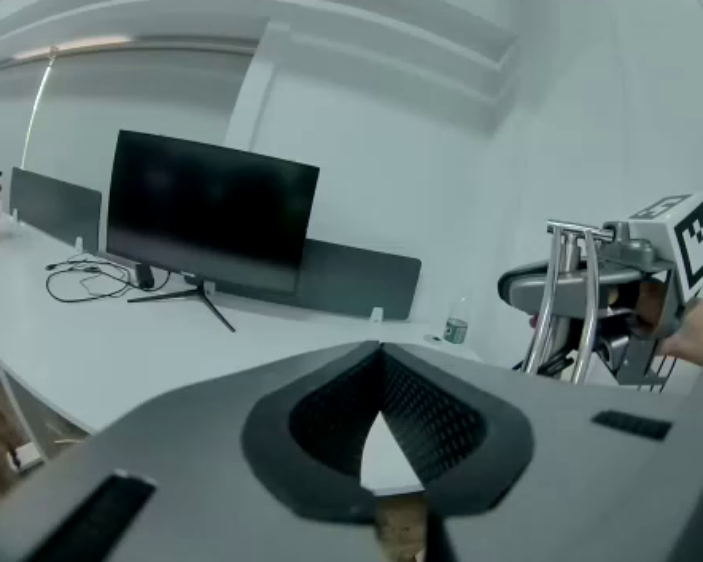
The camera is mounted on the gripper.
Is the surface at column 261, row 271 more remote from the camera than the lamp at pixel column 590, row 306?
yes
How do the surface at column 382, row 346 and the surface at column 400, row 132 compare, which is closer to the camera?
the surface at column 382, row 346
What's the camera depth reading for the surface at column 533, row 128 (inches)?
22.4 inches
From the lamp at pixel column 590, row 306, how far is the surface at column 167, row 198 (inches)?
32.2 inches
